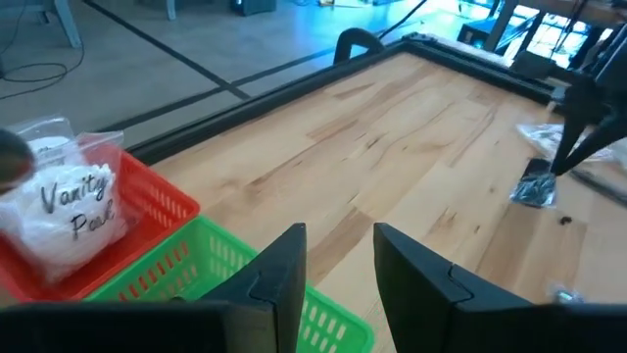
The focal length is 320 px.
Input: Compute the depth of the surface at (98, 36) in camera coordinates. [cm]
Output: About 263.9 cm from the camera.
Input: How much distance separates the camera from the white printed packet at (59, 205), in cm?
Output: That's 22.1 cm.
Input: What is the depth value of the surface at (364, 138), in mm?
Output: It's 437 mm away.
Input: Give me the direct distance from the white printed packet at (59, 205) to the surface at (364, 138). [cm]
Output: I'd say 33.8 cm.
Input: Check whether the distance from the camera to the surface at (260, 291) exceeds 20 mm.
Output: yes
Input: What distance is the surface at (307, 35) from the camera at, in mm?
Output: About 3153 mm.
